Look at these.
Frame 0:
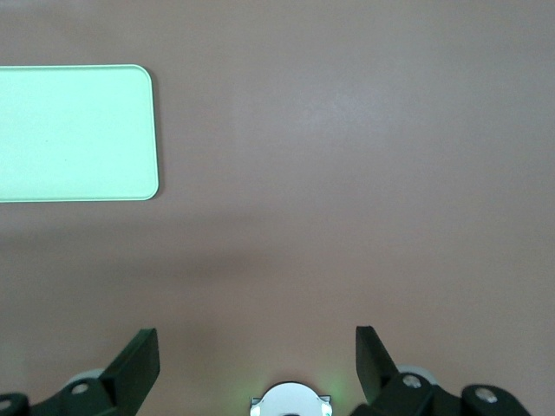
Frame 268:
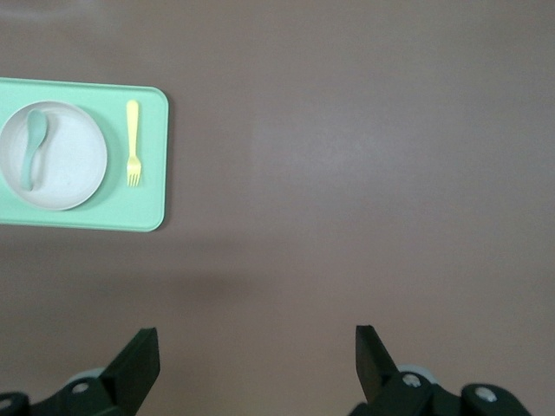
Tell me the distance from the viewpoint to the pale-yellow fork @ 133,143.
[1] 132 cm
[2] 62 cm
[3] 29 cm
[2] 62 cm
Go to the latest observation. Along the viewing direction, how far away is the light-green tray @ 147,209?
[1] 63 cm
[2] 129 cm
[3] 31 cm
[1] 63 cm
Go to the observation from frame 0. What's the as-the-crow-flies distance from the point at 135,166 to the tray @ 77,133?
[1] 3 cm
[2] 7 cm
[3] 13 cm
[3] 13 cm
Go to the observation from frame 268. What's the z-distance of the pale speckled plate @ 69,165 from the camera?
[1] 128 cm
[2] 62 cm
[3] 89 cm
[2] 62 cm
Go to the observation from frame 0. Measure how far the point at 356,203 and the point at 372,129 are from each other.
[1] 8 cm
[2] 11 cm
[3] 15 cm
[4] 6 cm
[3] 15 cm
